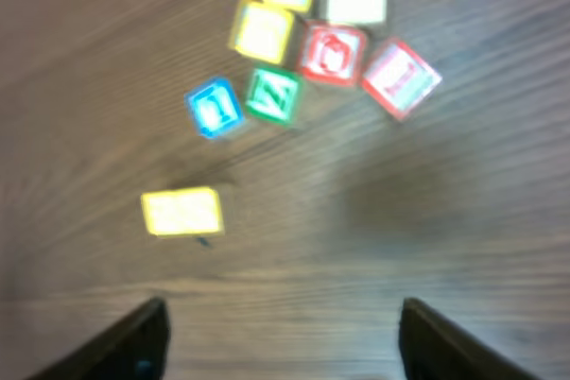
> From the camera's spot, on which side of the yellow-faced block near (183, 211) should I tell someone to look for the red-faced block near (331, 57), right or left?
A) right
B) left
A
> To move the red-faced block near (331, 57) onto the spot of the yellow-faced block near (183, 211) by the shortest path, which way does it go in the image, left or right?
A) right
B) left
B
> Trimming the image from the top edge downward, which of the yellow-faced block near (183, 211) or the red-faced block near (331, 57) stays visible longer?
A) the yellow-faced block
B) the red-faced block
A
